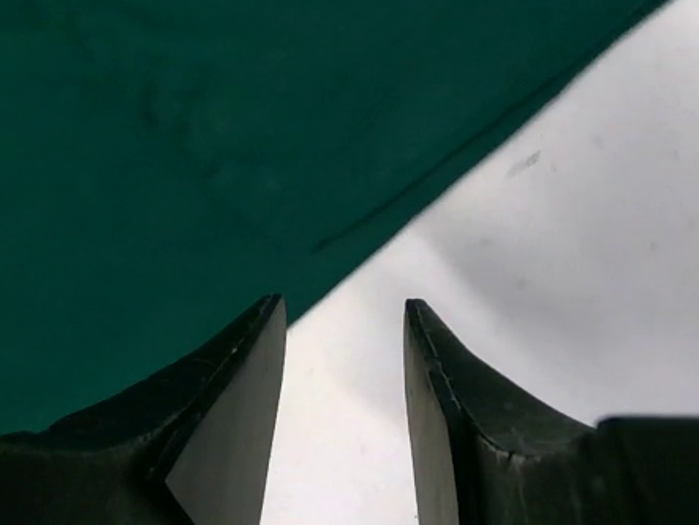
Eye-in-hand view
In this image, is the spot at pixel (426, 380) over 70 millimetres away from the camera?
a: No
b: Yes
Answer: b
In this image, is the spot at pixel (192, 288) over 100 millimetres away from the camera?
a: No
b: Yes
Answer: b
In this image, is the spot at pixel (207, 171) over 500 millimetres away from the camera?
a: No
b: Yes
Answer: a
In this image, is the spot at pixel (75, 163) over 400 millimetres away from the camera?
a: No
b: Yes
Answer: a
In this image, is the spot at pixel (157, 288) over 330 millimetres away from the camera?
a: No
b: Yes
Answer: a
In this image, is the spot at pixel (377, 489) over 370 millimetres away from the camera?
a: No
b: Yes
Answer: a
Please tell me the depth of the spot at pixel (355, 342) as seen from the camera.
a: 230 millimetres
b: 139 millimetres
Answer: a
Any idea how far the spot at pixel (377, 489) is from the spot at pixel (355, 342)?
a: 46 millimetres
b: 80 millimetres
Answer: b
